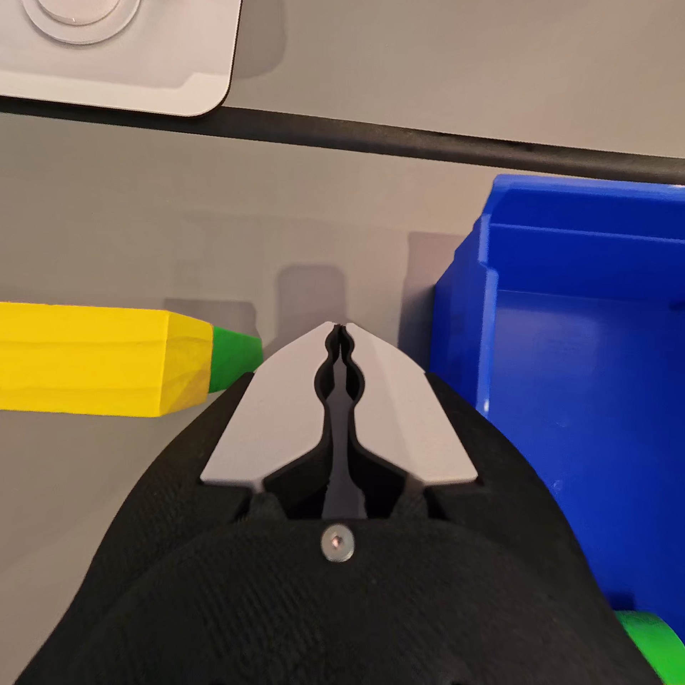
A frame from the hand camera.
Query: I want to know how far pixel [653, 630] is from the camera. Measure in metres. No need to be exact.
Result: The camera is 0.17m from pixel [653, 630].
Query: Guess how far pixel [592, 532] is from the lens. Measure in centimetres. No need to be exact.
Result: About 19cm from the camera.
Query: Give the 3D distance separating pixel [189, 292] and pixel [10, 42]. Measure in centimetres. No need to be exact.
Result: About 23cm.
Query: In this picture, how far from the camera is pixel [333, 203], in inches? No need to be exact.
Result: The camera is 8in from pixel [333, 203].
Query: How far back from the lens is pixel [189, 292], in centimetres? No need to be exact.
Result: Roughly 20cm.
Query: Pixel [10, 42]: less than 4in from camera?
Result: no
